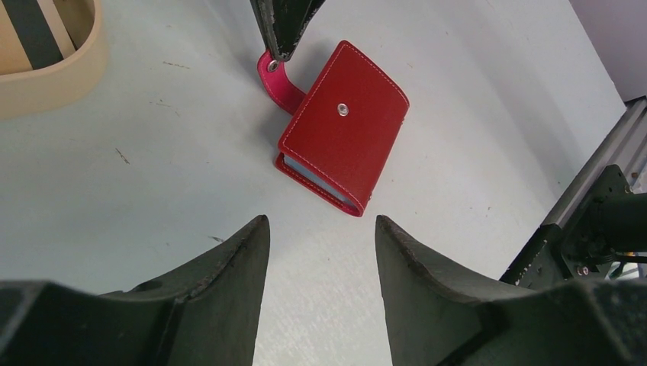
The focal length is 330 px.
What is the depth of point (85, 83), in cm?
16.6
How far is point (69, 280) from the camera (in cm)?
16.0
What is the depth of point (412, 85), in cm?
29.8
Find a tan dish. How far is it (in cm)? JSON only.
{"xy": [37, 91], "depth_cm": 14.8}
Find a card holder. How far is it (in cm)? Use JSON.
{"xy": [338, 139], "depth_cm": 21.8}
